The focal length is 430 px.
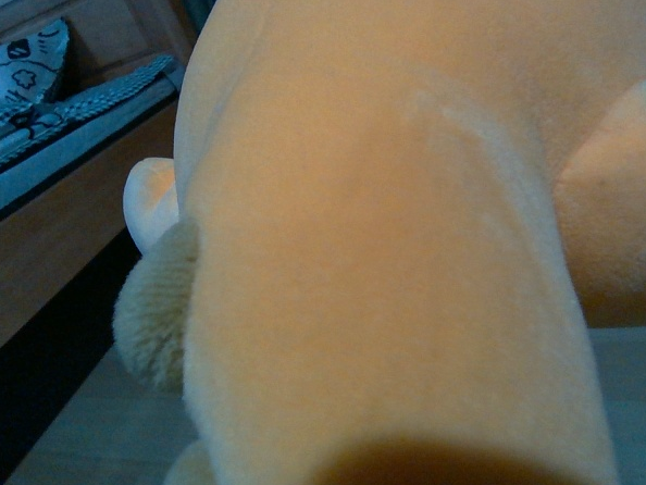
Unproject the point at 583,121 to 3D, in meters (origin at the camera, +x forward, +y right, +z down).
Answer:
(0.078, 0.048, -0.022)

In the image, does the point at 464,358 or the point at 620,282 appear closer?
the point at 464,358

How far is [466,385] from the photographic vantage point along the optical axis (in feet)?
0.188

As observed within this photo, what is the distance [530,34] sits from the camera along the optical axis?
0.073 metres

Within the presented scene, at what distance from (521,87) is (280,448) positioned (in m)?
0.068

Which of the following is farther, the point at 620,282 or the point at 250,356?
the point at 620,282

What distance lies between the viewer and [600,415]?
6.1 centimetres

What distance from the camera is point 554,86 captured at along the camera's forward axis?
7.5 centimetres

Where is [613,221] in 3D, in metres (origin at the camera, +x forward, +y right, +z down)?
(0.078, 0.053, -0.004)

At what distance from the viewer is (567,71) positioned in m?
0.075

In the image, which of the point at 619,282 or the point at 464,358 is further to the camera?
the point at 619,282

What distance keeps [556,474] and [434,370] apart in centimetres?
2.2

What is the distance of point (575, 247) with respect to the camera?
8.1cm

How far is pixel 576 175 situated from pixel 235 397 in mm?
71

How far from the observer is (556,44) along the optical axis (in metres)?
0.074

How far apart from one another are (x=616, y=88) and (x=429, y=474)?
0.075 metres

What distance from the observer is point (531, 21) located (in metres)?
0.073

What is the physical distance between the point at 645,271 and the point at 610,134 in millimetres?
26

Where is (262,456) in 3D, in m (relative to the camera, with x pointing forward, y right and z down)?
(0.055, -0.008, 0.027)

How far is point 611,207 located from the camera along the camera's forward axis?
0.078 m
